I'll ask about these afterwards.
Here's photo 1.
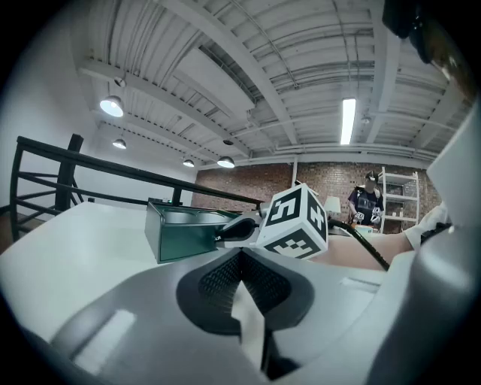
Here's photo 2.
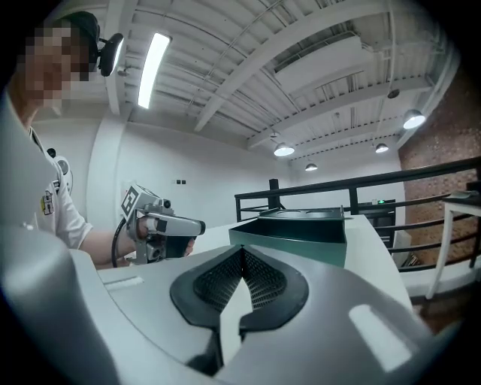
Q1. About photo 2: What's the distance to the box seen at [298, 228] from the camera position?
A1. around 0.27 meters

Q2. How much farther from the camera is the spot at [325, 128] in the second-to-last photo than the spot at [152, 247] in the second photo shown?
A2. 1.98 meters

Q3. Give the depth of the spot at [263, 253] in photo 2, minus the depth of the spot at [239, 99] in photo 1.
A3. -1.68 meters

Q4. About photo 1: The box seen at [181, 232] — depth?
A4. around 0.18 meters

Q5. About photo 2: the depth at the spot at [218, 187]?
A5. around 3.06 meters

